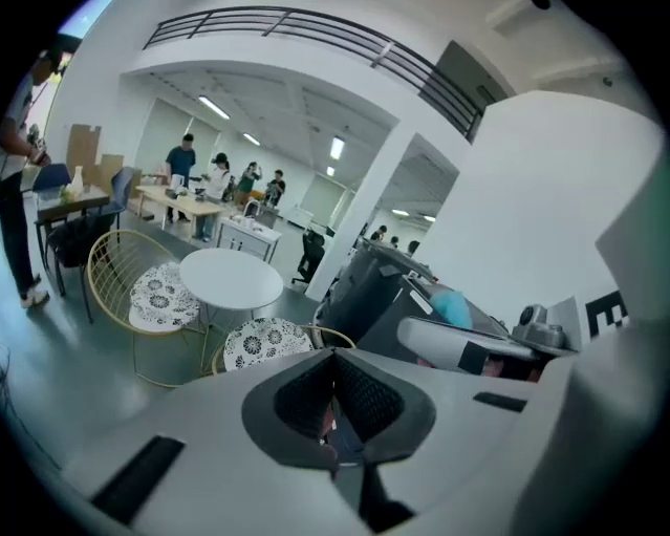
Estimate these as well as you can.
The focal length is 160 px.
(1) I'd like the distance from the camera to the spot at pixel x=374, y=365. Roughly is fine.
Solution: 3 in.
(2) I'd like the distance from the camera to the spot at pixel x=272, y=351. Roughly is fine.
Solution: 24 in.
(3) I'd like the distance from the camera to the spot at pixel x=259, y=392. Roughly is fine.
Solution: 2 in.
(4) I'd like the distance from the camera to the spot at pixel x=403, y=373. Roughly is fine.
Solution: 3 in.
